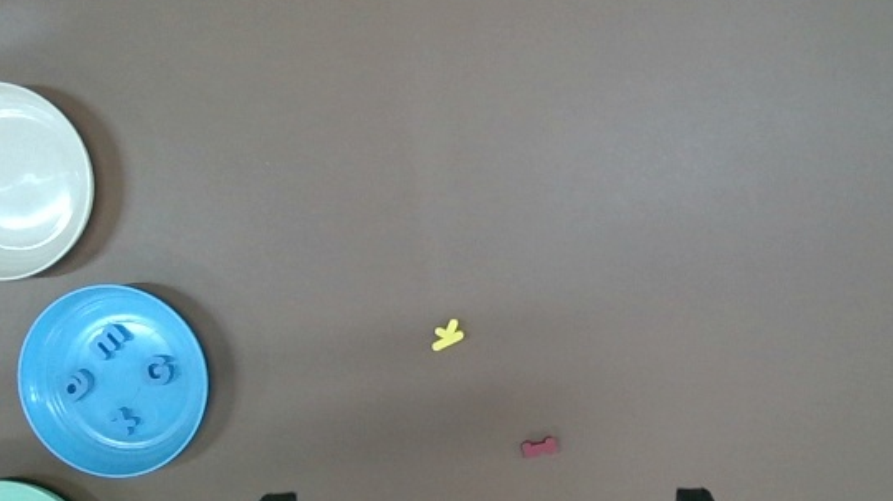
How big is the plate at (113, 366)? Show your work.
True size ≈ 19.6 cm
Opposite edges: (113, 285), (113, 477)
Size in pixels = 477 - 285 = 192 px
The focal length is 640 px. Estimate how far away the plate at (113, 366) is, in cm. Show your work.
Distance = focal length * true size / size in pixels = 640 * 19.6 / 192 = 65.3 cm
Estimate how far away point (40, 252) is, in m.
0.653
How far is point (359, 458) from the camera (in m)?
0.658
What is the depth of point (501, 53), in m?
0.624
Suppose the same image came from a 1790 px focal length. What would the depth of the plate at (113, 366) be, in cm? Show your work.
Distance = focal length * true size / size in pixels = 1790 * 19.6 / 192 = 182.7 cm
